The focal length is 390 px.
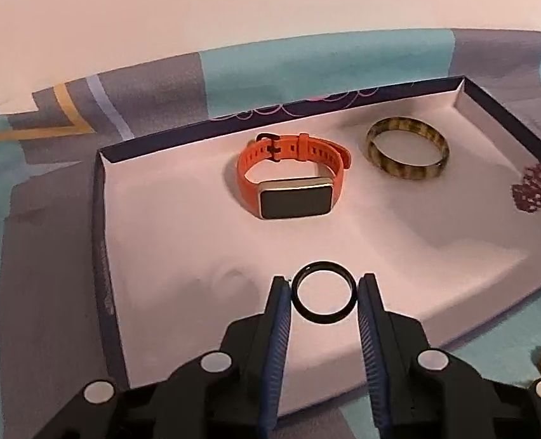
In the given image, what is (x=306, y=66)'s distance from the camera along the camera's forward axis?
0.312 metres

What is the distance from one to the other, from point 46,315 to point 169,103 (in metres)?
0.188

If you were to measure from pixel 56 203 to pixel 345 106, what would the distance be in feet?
0.717

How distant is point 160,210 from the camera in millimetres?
235

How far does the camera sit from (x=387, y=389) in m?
0.075

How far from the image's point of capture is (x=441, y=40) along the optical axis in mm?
333

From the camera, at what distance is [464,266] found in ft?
0.663

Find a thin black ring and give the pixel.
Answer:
(323, 294)

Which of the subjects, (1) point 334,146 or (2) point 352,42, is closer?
(1) point 334,146

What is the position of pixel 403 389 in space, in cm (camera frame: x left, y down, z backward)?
(-2.7, 3.6, -7.3)

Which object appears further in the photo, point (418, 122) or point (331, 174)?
point (418, 122)

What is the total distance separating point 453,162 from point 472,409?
23.3cm

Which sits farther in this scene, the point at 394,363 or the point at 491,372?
the point at 491,372

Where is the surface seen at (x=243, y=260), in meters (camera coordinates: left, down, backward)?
(0.015, 0.022, -0.211)

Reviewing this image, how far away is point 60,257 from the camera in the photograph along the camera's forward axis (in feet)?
0.701

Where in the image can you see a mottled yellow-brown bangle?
(407,157)

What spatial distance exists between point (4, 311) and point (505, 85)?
50.1 cm

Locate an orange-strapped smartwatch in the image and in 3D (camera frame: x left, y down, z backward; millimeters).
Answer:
(291, 184), at (-12, -19, -214)

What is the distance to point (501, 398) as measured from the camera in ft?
0.222

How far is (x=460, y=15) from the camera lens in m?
0.334
